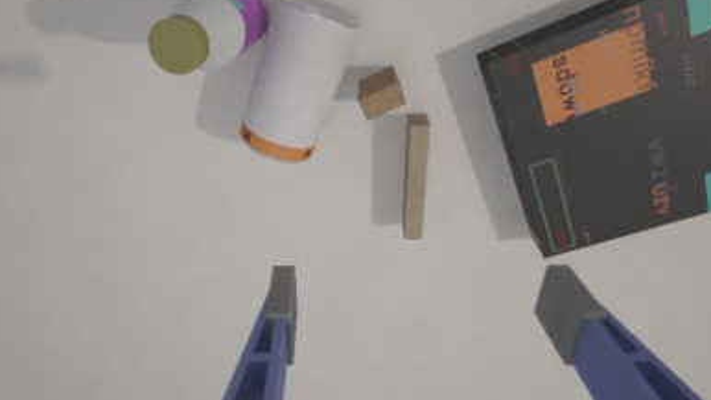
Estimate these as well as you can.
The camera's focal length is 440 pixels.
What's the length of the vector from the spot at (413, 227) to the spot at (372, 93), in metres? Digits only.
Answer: 0.144
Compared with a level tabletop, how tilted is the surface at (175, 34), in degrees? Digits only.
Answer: 0
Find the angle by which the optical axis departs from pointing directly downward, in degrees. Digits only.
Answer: 30
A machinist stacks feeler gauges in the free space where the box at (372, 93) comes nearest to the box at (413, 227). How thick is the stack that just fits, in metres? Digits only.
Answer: 0.027
